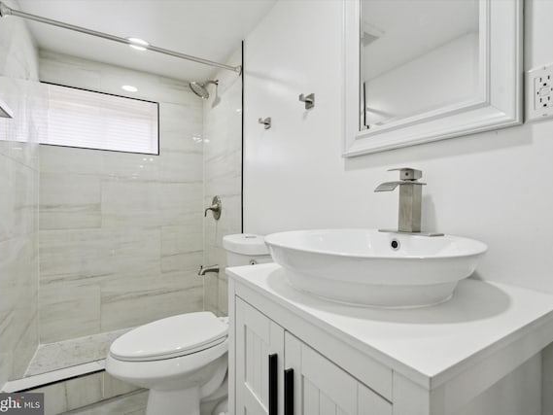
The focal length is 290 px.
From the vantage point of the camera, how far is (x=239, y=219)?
204cm

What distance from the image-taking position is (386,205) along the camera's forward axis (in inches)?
38.6

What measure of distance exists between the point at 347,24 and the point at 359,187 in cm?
64

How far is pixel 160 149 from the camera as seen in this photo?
100 inches

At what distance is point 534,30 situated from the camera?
2.12ft

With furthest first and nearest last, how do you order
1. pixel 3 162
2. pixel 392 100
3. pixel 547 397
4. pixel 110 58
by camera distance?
pixel 110 58 > pixel 3 162 > pixel 392 100 > pixel 547 397

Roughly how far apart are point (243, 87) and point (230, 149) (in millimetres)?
445

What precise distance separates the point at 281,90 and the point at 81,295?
6.94 ft

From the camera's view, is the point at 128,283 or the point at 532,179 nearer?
the point at 532,179

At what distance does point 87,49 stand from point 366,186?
7.51 ft

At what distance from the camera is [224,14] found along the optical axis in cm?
173

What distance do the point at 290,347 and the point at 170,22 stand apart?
2.02 m

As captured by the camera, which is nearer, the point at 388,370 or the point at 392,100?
the point at 388,370

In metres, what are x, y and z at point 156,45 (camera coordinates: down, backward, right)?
(-1.18, -2.12, -0.86)

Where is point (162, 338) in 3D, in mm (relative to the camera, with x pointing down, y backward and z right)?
(641, -1427, -553)

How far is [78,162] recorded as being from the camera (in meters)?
2.25

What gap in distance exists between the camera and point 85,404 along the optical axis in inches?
67.0

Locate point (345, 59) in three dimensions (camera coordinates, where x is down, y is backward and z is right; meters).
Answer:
(-0.58, -1.11, 0.27)

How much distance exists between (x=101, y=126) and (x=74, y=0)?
913 millimetres

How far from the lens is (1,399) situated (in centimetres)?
127

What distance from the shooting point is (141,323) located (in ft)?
8.01

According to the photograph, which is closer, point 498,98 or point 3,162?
point 498,98

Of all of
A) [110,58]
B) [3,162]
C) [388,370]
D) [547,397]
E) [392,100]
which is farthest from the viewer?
[110,58]
